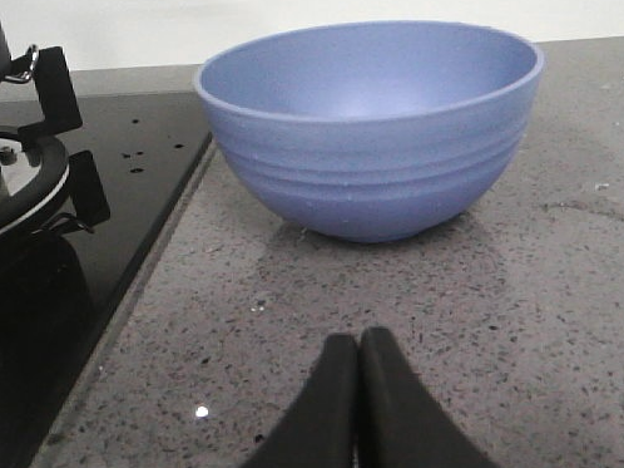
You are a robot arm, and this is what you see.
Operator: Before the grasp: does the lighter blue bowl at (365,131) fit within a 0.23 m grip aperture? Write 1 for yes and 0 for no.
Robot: 1
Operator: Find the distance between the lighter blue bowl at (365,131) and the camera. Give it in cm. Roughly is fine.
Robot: 21
